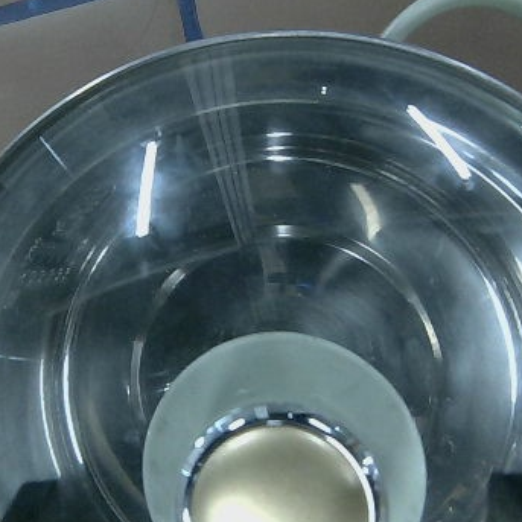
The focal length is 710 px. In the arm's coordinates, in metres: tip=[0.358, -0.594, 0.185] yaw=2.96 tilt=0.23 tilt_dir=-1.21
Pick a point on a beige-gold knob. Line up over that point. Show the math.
Beige-gold knob: pixel (282, 504)
Going straight down, the gripper lands at: (268, 492)
Offset right in the picture ≈ 0.004 m
Offset up in the picture ≈ 0.001 m
Picture right, in the arm's axes = (cos(yaw), sin(yaw)) = (cos(2.96), sin(2.96)) = (-0.984, 0.181)
Picture up, in the arm's axes = (-sin(yaw), cos(yaw)) = (-0.181, -0.984)
Move = offset right × picture right + offset up × picture up = 0.004 × (-0.984, 0.181) + 0.001 × (-0.181, -0.984) = (-0.004, 0.000) m
New position = tip + move = (0.358, -0.594) + (-0.004, 0.000) = (0.354, -0.594) m
Distance to move = √((-0.004)² + 0.000²) = 0.004 m
Lined up before the move (within 0.02 m)? 0.004 < 0.02, so yes
